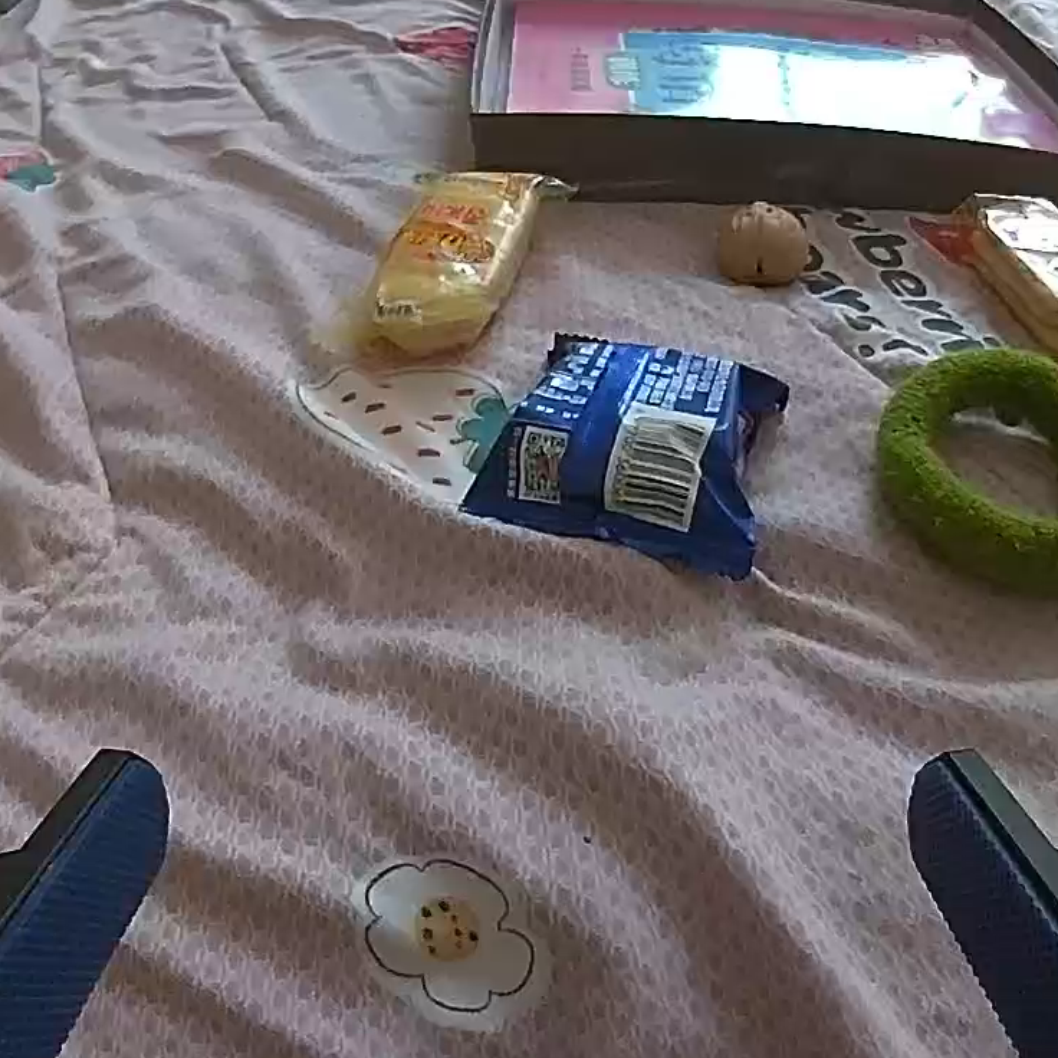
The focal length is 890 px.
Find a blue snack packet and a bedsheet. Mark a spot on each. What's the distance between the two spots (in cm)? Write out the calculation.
Blue snack packet: at (627, 446), depth ≈ 21.0 cm
Bedsheet: at (3, 466), depth ≈ 22.7 cm
Offset in the image plane ≈ 17.9 cm
Depth offset = 22.7 - 21.0 = 1.7 cm
Distance = √(offset in the image plane² + depth offset²) = √(17.9² + 1.7²) = 18.0 cm
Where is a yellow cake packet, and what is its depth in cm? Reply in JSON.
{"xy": [443, 278], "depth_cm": 25.4}
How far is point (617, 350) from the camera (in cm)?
24.0
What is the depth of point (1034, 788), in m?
0.159
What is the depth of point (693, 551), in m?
0.205
